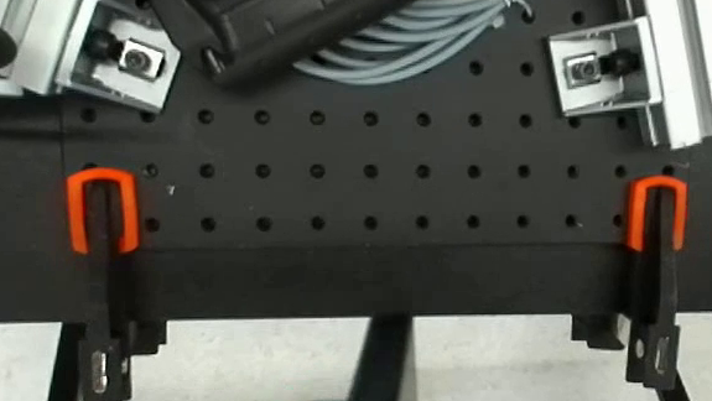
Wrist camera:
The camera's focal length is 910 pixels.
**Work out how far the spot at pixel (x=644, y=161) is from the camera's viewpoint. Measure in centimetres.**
It's 45.7 centimeters away.

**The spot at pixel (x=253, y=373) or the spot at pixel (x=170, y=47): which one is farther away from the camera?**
I'd go with the spot at pixel (x=253, y=373).

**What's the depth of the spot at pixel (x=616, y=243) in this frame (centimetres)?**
Maybe 46.4 centimeters.

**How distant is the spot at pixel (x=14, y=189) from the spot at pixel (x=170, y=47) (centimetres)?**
Roughly 10.2 centimeters.

